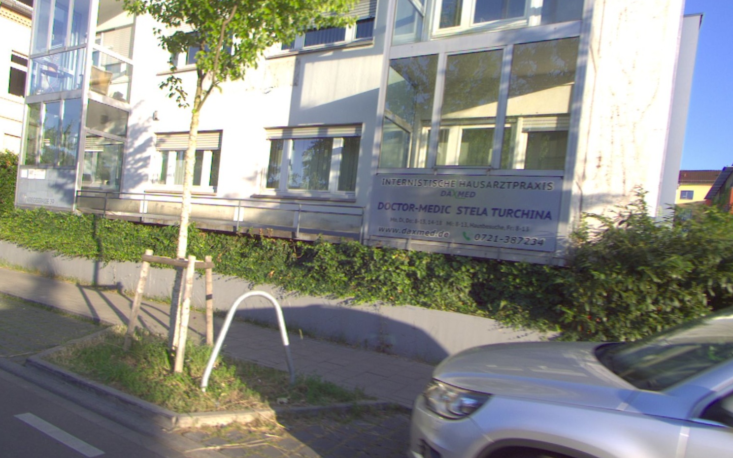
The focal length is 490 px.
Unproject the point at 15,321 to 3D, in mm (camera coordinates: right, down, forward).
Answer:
(-5067, 1276, 6564)

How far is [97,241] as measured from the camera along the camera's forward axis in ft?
34.4

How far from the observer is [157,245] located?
32.2 feet

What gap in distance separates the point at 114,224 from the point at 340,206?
547cm

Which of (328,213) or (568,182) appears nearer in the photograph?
(568,182)

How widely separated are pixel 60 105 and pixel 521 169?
38.1 feet

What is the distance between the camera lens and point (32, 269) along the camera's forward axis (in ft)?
37.5

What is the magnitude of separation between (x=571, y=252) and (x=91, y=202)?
10660mm

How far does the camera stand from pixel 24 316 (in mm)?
7032

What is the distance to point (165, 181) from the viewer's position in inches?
515

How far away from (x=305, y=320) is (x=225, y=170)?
205 inches

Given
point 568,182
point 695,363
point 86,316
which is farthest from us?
point 86,316

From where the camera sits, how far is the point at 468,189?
718 cm

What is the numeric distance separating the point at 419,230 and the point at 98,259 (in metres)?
7.07

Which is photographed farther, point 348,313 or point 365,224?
point 365,224

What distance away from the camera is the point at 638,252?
19.7 ft

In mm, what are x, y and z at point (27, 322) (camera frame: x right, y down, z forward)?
(-4944, 1299, 6654)

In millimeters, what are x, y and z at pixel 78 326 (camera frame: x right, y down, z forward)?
(-4286, 1385, 6847)

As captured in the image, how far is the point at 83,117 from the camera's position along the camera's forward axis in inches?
475

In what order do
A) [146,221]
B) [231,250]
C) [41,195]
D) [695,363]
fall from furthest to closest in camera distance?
[41,195] → [146,221] → [231,250] → [695,363]

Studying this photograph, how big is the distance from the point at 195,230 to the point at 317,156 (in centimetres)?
306

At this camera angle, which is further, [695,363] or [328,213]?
[328,213]

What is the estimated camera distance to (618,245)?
6.62 metres
